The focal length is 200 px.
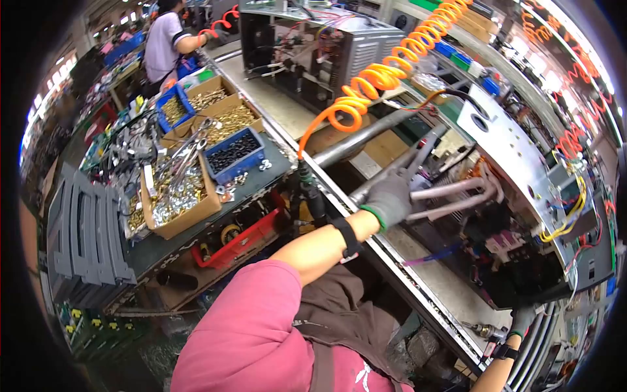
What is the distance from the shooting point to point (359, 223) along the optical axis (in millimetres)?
324

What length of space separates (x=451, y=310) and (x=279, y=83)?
3.009 feet

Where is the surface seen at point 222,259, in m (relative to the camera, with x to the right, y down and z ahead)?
(-0.396, 0.246, 0.681)

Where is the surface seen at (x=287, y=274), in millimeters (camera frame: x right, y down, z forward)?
(-52, 109, 261)

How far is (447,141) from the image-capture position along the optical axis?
0.642 meters

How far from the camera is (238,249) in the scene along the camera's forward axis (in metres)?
0.723

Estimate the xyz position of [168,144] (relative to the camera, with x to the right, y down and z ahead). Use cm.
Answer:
(-44.2, -14.6, 42.6)

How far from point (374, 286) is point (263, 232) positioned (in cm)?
47.1

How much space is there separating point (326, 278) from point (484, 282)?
65.2cm

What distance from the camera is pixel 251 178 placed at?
17.71 inches

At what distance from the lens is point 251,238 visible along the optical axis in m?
0.739

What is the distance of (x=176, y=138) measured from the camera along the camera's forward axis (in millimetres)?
433

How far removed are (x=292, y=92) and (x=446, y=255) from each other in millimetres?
695

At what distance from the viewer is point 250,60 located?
25.24 inches

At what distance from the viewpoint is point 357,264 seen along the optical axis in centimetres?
50.3

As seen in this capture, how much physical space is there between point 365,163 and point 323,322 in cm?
64.5

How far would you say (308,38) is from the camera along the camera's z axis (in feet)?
1.522
